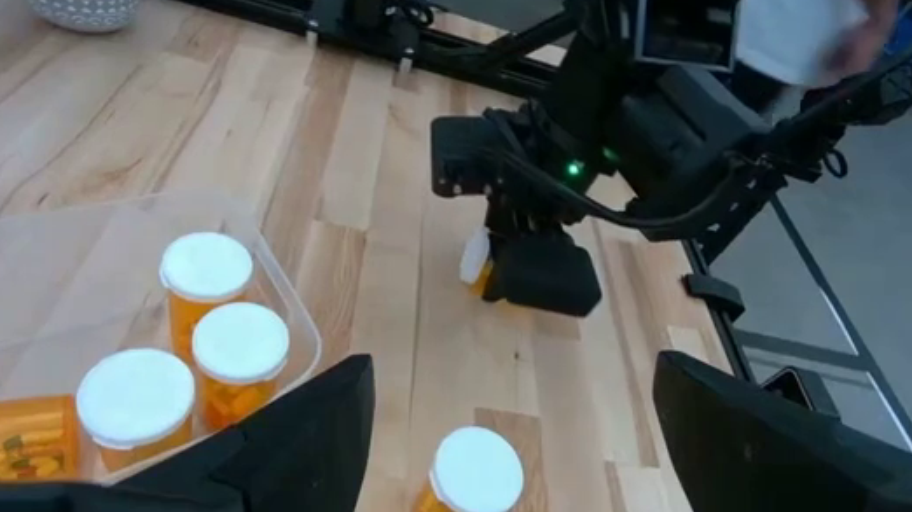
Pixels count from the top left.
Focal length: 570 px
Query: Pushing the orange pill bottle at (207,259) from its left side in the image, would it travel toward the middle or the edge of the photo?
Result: the middle
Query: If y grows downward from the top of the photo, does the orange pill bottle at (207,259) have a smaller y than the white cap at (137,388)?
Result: yes
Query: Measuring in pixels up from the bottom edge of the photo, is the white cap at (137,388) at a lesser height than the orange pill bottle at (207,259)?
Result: yes
